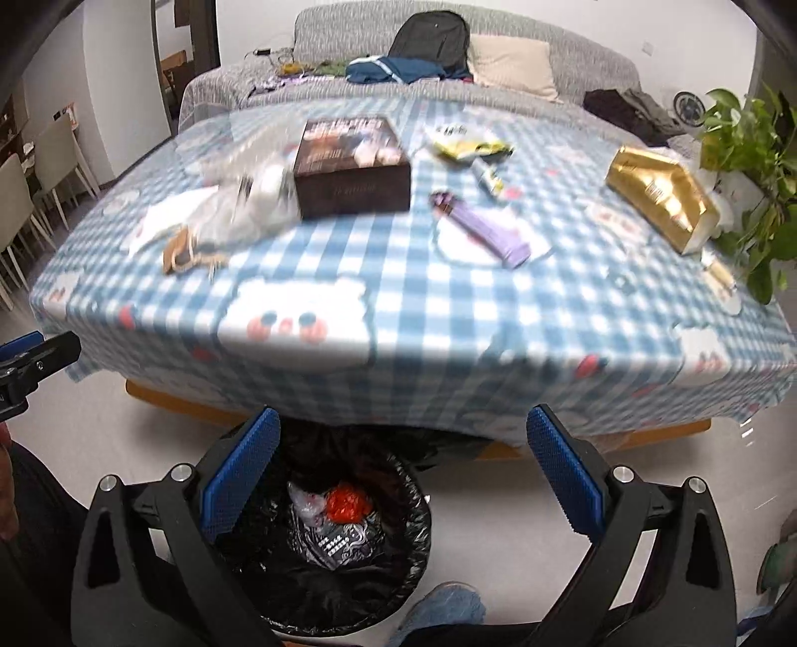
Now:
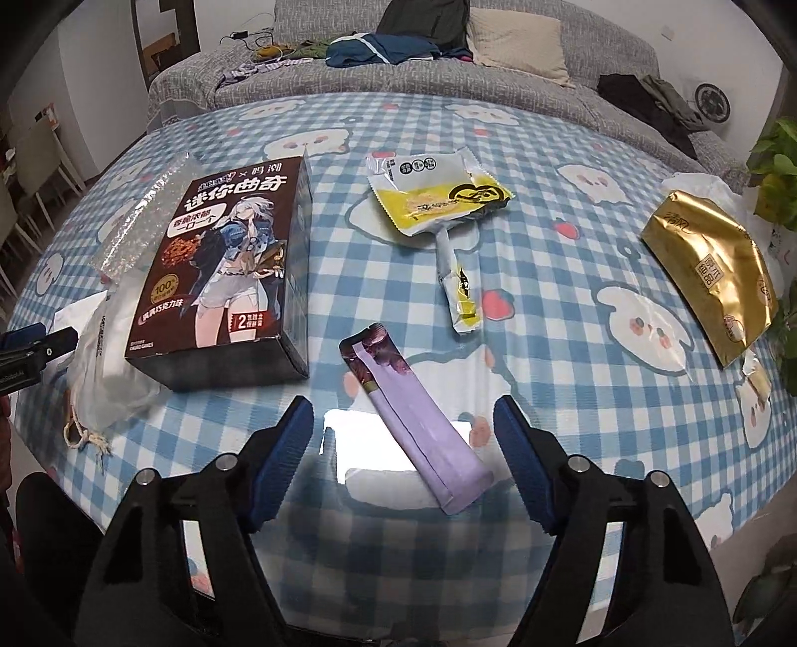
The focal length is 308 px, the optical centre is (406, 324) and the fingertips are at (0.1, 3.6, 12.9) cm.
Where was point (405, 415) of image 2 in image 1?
[472, 222]
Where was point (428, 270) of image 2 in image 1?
[470, 177]
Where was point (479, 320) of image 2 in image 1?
[505, 196]
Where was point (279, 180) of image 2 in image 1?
[380, 121]
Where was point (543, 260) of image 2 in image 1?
[537, 181]
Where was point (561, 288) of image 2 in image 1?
[551, 193]
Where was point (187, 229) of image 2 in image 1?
[321, 135]
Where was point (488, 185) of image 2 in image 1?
[499, 145]
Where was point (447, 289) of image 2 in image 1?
[486, 180]
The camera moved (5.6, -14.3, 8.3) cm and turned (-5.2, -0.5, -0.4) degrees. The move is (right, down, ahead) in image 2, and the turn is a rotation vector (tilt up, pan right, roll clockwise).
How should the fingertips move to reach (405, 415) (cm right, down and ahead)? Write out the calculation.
In image 1: (472, 222)
Lens distortion: small
With the camera's turn undone = (472, 222) rotated by (5.2, 0.5, 0.4) degrees = (478, 190)
Shift in y = 190 - 415 = -225 px
Pixels from centre = 190 - 324 = -134 px
Depth = (focal length * move down - pixels from centre * move ahead) / shift = (308 * (-14.3) - (-134) * 8.3) / (-225) = (-4404.4 - (-1112.2)) / (-225) = -3292.2 / (-225) = 14.6 cm
Right of the camera ≈ -0.1 cm
Down from the camera ≈ 4.5 cm
Offset = (right, down, depth) - fingertips = (-0.1, 4.5, 14.6) - (0.1, 3.6, 12.9) = (-0.2, 0.9, 1.7) cm
Between the fingers? maybe
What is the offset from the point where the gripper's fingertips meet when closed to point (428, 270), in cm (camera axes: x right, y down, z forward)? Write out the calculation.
In image 1: (470, 177)
Lens distortion: too large to triangulate
Depth ≈ 19.1 cm
Right of the camera = (x - centre x) * depth / focal length = (428 - 406) * 19.1 / 308 = 1.4 cm
Down from the camera = (y - centre y) * depth / focal length = (270 - 324) * 19.1 / 308 = -3.3 cm
Offset = (right, down, depth) - fingertips = (1.4, -3.3, 19.1) - (0.1, 3.6, 12.9) = (1.3, -6.9, 6.2) cm
Between the fingers? no
